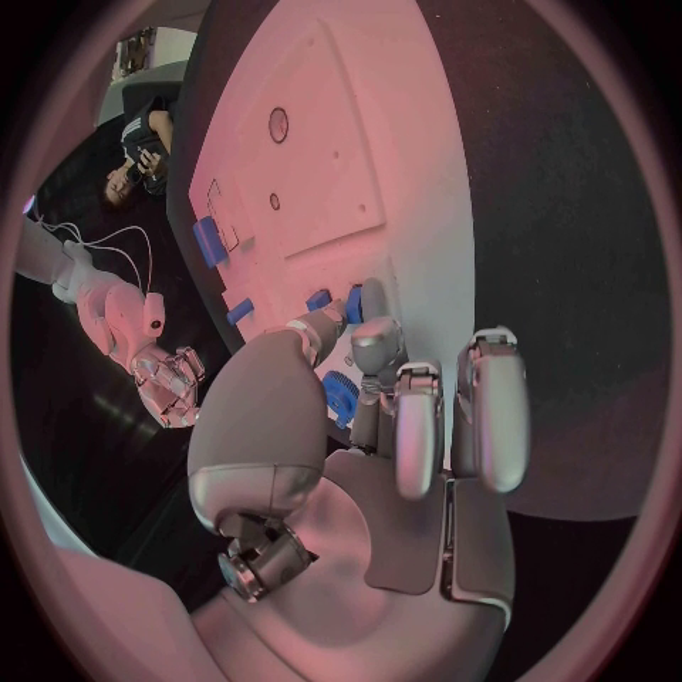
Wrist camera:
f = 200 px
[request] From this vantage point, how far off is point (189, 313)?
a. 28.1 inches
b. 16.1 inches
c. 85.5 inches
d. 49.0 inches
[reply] a
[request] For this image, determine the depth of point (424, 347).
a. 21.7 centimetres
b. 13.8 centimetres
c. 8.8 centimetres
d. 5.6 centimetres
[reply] b
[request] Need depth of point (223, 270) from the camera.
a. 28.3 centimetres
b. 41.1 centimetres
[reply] a
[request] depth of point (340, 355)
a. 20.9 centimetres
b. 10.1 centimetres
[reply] a
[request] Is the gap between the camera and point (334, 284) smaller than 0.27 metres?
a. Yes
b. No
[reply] a
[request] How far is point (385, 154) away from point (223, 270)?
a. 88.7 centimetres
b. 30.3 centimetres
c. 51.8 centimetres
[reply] b
